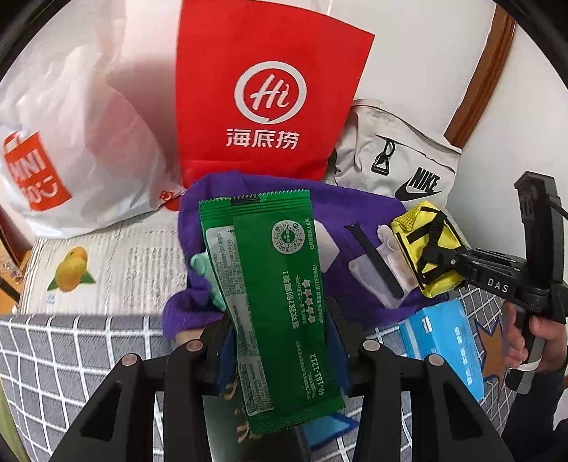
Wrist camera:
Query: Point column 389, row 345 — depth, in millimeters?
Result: around 228 mm
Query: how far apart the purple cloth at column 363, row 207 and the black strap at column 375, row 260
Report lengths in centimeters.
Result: around 9.9 cm
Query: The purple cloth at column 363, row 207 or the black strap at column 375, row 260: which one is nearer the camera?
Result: the black strap
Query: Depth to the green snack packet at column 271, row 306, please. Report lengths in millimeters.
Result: around 96 mm
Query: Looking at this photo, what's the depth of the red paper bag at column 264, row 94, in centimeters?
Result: around 23.0 cm
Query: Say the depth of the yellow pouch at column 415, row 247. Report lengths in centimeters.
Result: around 22.7 cm
